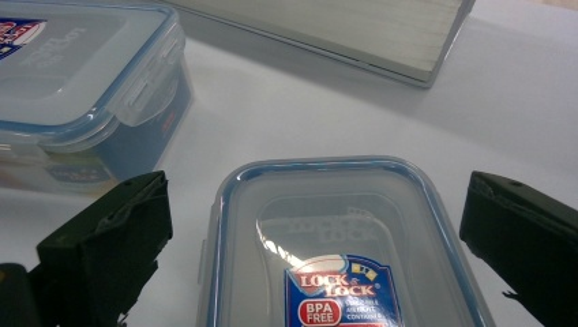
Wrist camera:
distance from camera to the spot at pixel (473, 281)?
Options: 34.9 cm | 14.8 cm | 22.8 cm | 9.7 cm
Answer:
14.8 cm
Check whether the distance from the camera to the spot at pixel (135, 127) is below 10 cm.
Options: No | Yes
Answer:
No
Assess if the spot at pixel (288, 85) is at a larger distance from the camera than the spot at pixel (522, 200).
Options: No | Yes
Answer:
Yes
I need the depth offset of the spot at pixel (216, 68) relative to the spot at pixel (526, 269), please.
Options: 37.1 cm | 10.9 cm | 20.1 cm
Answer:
20.1 cm
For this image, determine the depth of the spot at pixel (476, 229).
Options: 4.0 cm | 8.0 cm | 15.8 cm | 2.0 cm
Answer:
8.0 cm
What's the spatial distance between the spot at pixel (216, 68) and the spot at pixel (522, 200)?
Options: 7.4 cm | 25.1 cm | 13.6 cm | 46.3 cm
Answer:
25.1 cm
